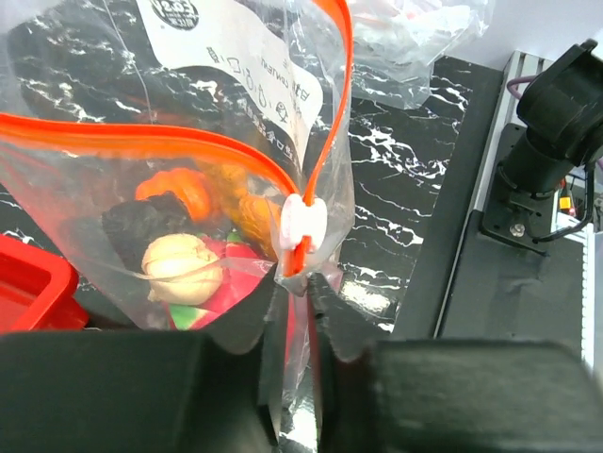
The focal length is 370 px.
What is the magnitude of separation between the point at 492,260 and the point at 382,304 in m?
0.13

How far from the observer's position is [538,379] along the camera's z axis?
0.03 metres

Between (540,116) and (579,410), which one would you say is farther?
(540,116)

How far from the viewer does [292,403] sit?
28.6 cm

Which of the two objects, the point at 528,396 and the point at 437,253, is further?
the point at 437,253

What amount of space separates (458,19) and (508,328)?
1.382 ft

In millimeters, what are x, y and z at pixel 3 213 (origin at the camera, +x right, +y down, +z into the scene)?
(-312, -17, 379)

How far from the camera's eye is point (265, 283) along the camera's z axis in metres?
0.12

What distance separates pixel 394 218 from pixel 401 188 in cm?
4.7

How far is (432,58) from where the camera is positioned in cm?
49.7

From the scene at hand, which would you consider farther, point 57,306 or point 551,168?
point 551,168

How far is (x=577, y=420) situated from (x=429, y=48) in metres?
0.56

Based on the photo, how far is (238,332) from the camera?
0.08 metres

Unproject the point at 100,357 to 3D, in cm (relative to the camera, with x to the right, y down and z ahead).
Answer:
(-1.8, 1.1, 3.3)

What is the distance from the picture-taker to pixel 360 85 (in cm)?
53.4

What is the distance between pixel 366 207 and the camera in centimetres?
40.8

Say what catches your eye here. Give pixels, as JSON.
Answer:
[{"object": "zipper", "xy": [170, 139]}, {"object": "white slider", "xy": [303, 224]}]

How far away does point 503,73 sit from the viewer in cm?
59.8
